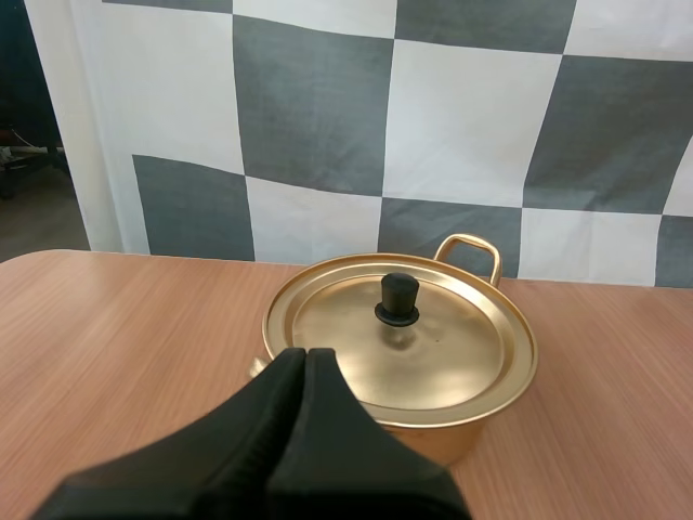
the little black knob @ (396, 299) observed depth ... 255 mm.
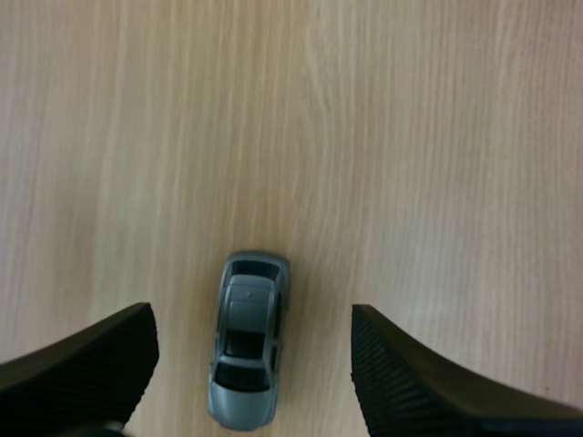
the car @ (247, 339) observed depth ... 124 mm.
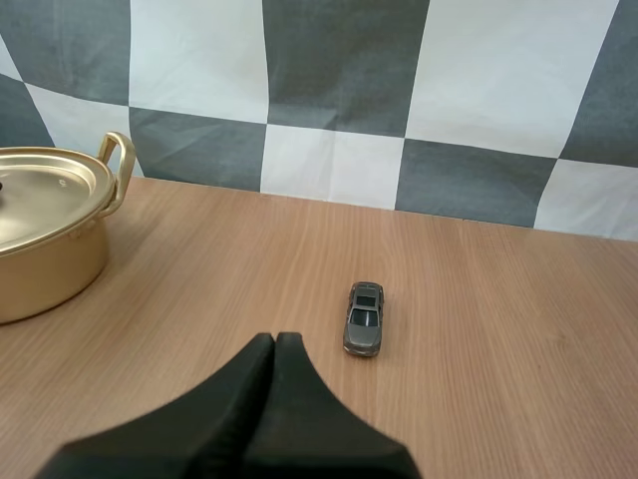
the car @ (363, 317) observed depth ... 275 mm.
